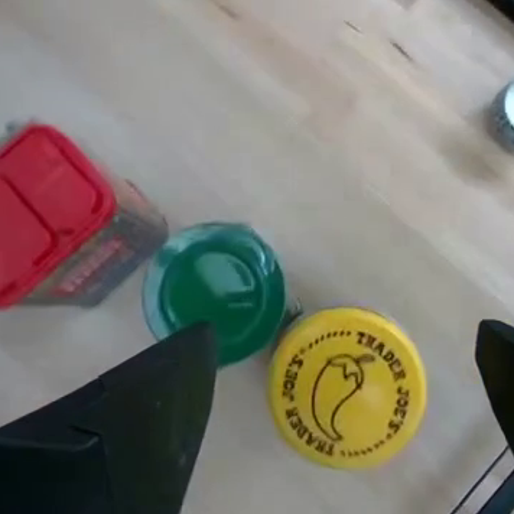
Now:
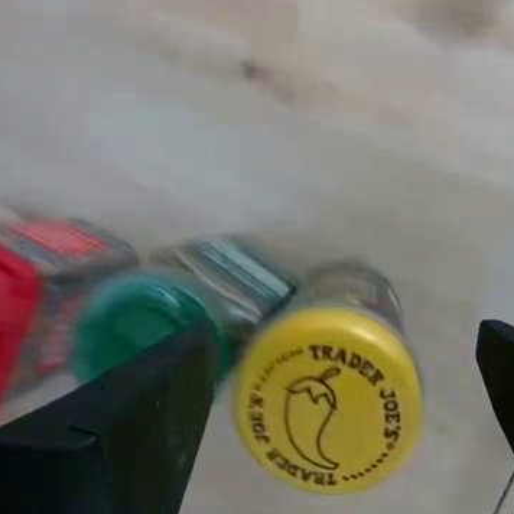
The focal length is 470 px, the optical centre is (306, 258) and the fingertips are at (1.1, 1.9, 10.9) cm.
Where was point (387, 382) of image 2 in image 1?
[406, 382]
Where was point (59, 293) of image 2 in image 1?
[116, 228]
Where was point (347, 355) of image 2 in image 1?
[384, 349]
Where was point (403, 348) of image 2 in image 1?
[422, 363]
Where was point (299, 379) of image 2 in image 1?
[340, 354]
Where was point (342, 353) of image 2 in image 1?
[382, 346]
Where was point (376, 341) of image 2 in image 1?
[407, 347]
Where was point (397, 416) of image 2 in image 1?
[404, 412]
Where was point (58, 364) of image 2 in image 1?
[69, 292]
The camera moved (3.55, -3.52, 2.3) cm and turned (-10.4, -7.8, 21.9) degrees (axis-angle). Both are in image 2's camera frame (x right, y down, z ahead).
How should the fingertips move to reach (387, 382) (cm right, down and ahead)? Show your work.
Match in image 1: (406, 382)
Lens distortion: small
With the camera's turn undone = (406, 382) rotated by (10.4, 7.8, -21.9) degrees = (495, 240)
Disparity in y = 240 - 382 = -142 px
Pixels from centre = 240 - 258 = -18 px
Depth = (focal length · move down - pixels from centre · move ahead) / disparity = (470 · (-3.52) - (-18) · 2.3) / (-142) = (-1654.4 - (-41.4)) / (-142) = -1613 / (-142) = 11.4 cm
Right of the camera = (x - centre x) · depth / focal length = (387 - 306) · 11.4 / 470 = 2.0 cm
Down from the camera = (y - centre y) · depth / focal length = (382 - 258) · 11.4 / 470 = 3.0 cm
From the fingertips = (right, down, depth) - fingertips = (2.0, 3.0, 11.4) - (1.1, 1.9, 10.9) = (0.9, 1.1, 0.5) cm
Between the fingers? maybe
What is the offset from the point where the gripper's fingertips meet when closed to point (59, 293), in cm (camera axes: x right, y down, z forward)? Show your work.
Match in image 1: (116, 228)
Lens distortion: small
With the camera's turn undone = (116, 228) rotated by (10.4, 7.8, -21.9) degrees = (170, 206)
Disparity in x = 170 - 59 = 111 px
Pixels from centre = 170 - 306 = -136 px
Depth = (focal length · move right - pixels from centre · move ahead) / disparity = (470 · 3.55 - (-136) · 2.3) / 111 = (1668.5 - (-312.8)) / 111 = 1981.3 / 111 = 17.8 cm
Right of the camera = (x - centre x) · depth / focal length = (59 - 306) · 17.8 / 470 = -9.4 cm
Down from the camera = (y - centre y) · depth / focal length = (293 - 258) · 17.8 / 470 = 1.3 cm
From the fingertips = (right, down, depth) - fingertips = (-9.4, 1.3, 17.8) - (1.1, 1.9, 10.9) = (-10.5, -0.6, 6.9) cm
Between the fingers? no
